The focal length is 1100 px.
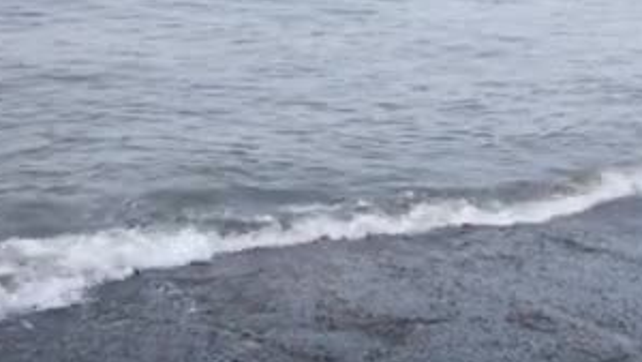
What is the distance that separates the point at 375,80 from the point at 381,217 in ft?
29.9

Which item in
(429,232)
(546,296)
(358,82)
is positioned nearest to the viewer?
(546,296)

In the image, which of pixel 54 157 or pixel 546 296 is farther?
pixel 54 157

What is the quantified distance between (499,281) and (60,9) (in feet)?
71.8

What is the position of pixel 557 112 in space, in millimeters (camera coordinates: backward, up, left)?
(-18184, 1149, -3962)

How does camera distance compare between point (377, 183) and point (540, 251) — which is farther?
point (377, 183)

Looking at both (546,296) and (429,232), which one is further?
(429,232)

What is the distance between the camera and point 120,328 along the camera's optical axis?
9167 millimetres

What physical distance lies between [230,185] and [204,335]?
15.9 feet

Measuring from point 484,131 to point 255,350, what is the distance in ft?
29.1

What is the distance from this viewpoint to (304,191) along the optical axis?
1343 centimetres

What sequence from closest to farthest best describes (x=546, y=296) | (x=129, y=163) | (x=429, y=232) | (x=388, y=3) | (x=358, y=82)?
(x=546, y=296) → (x=429, y=232) → (x=129, y=163) → (x=358, y=82) → (x=388, y=3)

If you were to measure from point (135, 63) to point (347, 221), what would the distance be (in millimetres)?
11416

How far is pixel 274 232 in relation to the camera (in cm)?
1179

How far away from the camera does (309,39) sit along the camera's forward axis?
25.6 meters

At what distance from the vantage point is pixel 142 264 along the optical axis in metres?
10.7

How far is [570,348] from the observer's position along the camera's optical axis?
28.2ft

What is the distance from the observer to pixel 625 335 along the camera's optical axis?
8798 mm

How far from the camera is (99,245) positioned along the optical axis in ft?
37.1

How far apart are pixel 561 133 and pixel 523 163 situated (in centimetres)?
213

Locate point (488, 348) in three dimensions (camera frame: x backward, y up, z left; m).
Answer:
(-8.66, -1.33, -1.34)

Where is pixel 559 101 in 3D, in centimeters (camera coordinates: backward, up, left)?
(-1915, 140, -421)

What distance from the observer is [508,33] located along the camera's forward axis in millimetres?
27308
